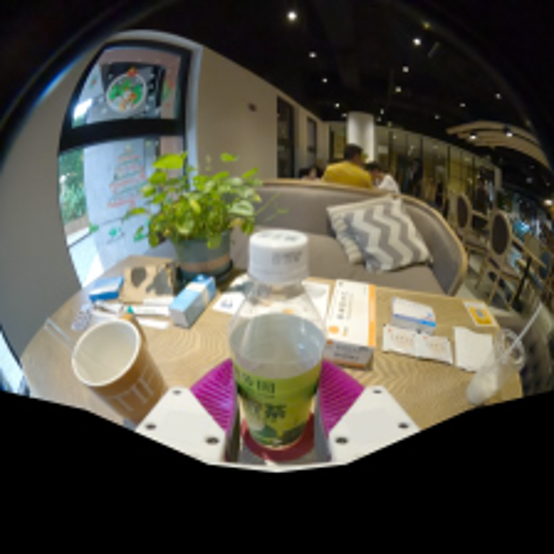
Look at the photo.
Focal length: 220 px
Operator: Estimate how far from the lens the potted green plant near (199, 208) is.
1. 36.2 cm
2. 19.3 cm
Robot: 1
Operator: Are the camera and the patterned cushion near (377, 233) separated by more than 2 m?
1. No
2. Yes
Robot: 1
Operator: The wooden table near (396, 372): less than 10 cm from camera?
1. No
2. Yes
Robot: 1
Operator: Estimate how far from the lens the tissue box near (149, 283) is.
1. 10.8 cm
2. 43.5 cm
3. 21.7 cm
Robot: 2
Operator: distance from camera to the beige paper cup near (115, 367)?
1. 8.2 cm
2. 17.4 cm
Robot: 2
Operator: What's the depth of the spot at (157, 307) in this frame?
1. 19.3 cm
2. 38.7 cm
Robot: 2
